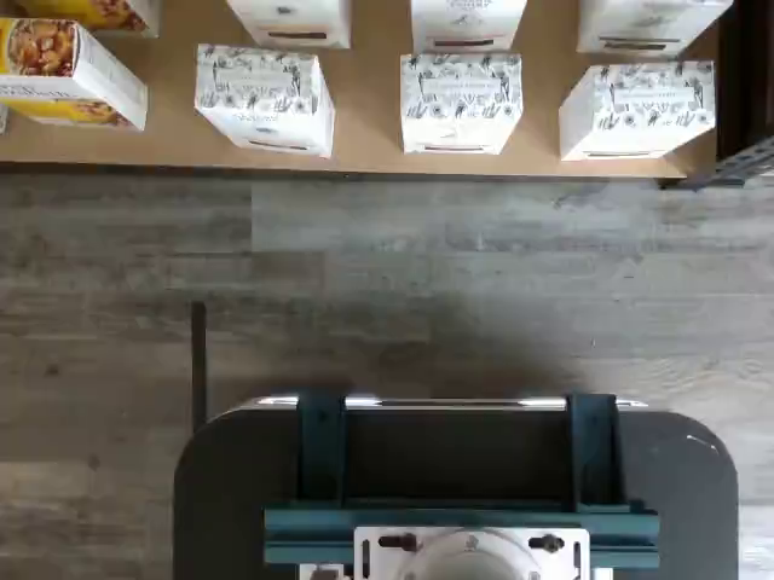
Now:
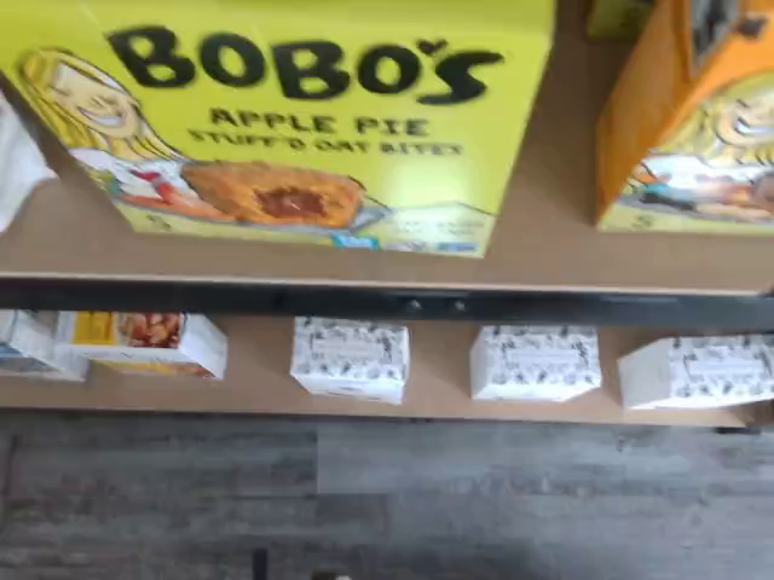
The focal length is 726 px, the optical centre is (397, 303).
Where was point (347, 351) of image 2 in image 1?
[253, 81]
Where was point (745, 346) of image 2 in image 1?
[677, 72]
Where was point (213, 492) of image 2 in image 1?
[148, 249]
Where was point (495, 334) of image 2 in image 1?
[412, 63]
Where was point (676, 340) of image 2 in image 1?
[605, 67]
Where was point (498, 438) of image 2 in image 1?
[435, 196]
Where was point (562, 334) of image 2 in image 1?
[484, 62]
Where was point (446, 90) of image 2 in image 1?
out of view
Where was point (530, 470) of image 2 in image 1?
[466, 228]
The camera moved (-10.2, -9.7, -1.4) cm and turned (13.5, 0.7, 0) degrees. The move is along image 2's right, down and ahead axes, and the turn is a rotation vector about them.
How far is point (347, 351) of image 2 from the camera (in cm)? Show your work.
Match in image 1: (253, 81)
Lens distortion: small
Without the rotation = (253, 81) rotated by (-13.5, -0.7, 0) degrees = (250, 258)
Parallax in x = 250 - 347 = -97 px
Pixels from centre = 250 - 397 = -147 px
Depth = (focal length × move right - pixels from centre × move ahead) / parallax = (726 × (-10.2) - (-147) × (-1.4)) / (-97) = (-7405.2 - 205.8) / (-97) = -7611 / (-97) = 78.5 cm
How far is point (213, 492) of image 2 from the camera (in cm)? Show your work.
Match in image 1: (148, 249)
Lens distortion: small
Without the rotation = (148, 249) rotated by (-13.5, -0.7, 0) degrees = (135, 421)
Parallax in x = 135 - 213 = -78 px
Pixels from centre = 135 - 397 = -262 px
Depth = (focal length × move right - pixels from centre × move ahead) / parallax = (726 × (-10.2) - (-262) × (-1.4)) / (-78) = (-7405.2 - 366.8) / (-78) = -7772 / (-78) = 99.6 cm
